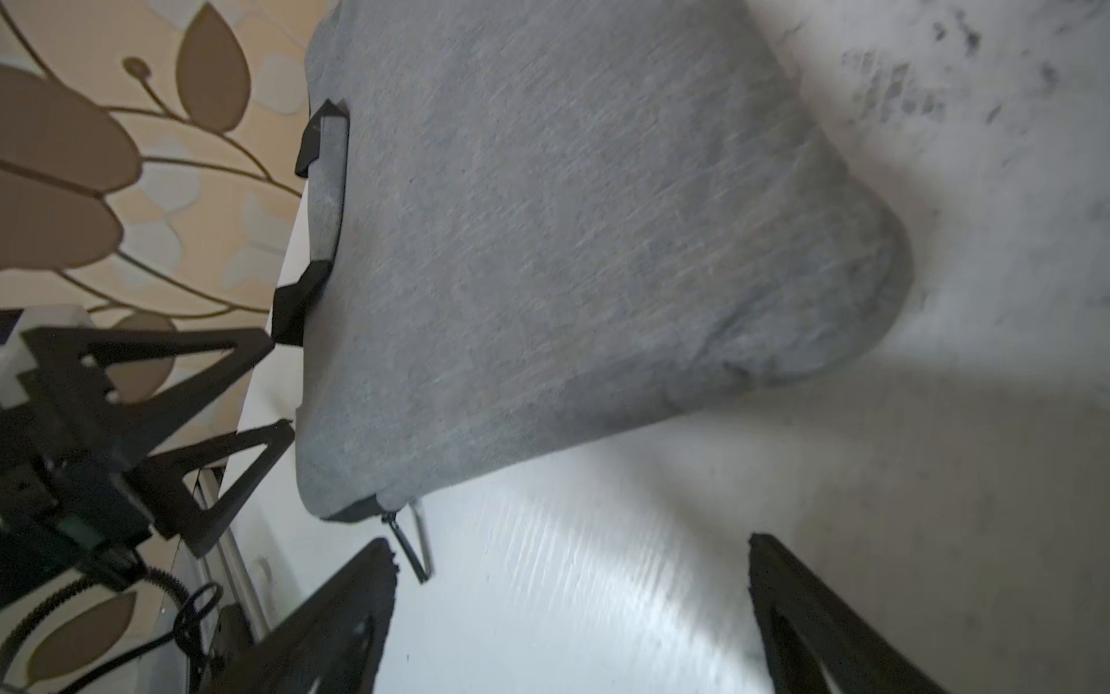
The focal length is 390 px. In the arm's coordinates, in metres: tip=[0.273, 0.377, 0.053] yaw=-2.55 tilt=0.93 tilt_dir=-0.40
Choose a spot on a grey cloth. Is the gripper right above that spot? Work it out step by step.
Grey cloth: at (618, 247)
Where the gripper would land: (642, 537)
Error right in the image: about 0.019 m (measured in the arm's xy plane; from this camera angle, the point appears left of the landing spot)
Error up in the image: about 0.076 m
Image right, in the arm's axes = (cos(yaw), sin(yaw)) = (cos(-2.55), sin(-2.55)) = (-0.830, -0.558)
Image up, in the arm's axes = (-sin(yaw), cos(yaw)) = (0.558, -0.830)
Move = error right * image right + error up * image up = 0.019 * (-0.830, -0.558) + 0.076 * (0.558, -0.830) = (0.027, -0.074) m
Goal = tip + move = (0.273, 0.377) + (0.027, -0.074) = (0.300, 0.303) m
Length of the move = sqrt(0.027^2 + (-0.074)^2) = 0.079 m
Lined up (within 0.02 m)? 0.079 >= 0.02, so no
